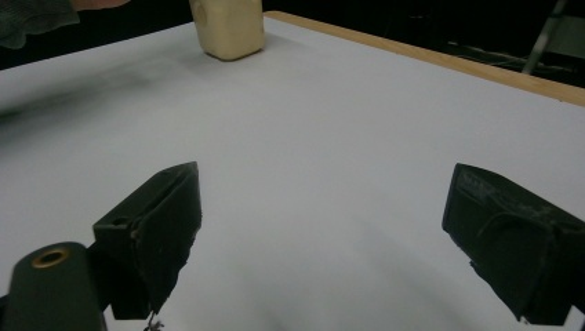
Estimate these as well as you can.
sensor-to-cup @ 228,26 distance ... 40.4 centimetres.
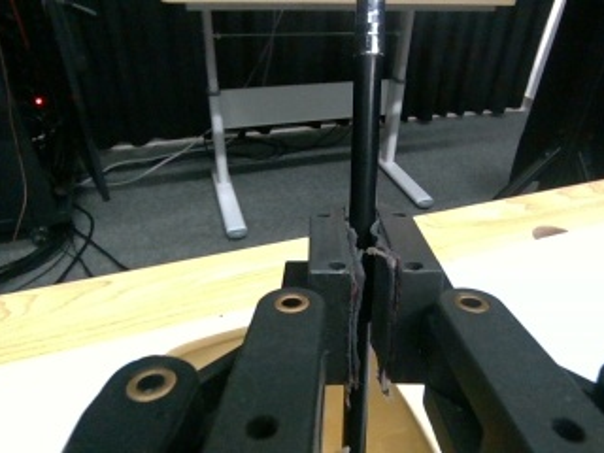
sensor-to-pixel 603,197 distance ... 48.5 centimetres.
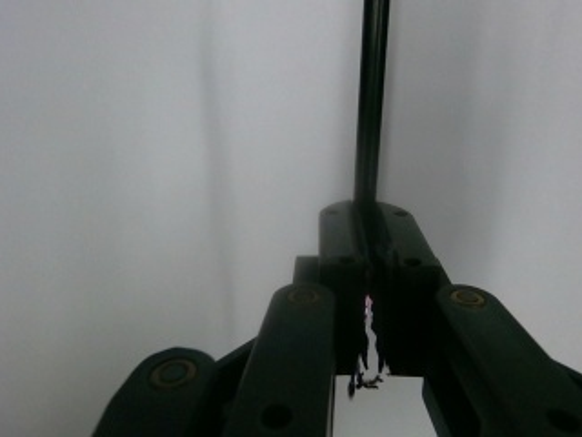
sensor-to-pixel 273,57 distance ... 18.1 centimetres.
